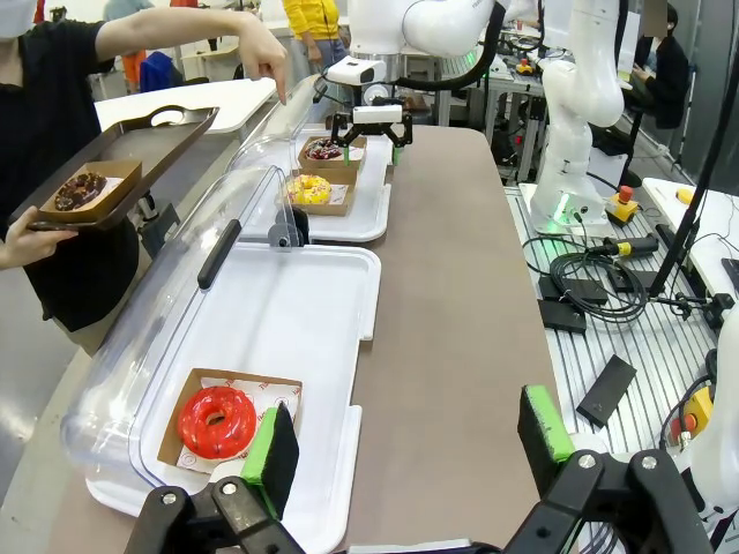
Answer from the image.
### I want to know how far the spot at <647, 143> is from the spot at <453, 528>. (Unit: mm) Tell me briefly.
Close to 4398 mm.

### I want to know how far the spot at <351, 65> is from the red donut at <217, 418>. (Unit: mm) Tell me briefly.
Close to 543 mm.

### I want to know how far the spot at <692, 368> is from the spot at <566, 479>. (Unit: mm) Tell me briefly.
Close to 847 mm.

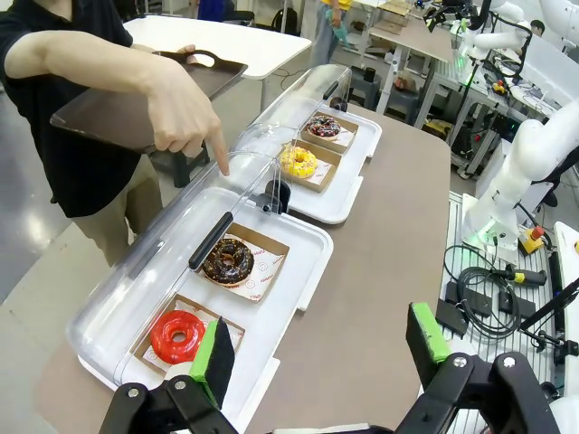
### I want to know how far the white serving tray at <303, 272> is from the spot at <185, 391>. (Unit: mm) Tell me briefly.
Close to 529 mm.

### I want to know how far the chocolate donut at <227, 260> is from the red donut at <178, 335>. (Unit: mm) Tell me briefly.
Close to 162 mm.

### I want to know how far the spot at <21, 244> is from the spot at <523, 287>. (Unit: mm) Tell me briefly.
Close to 2345 mm.

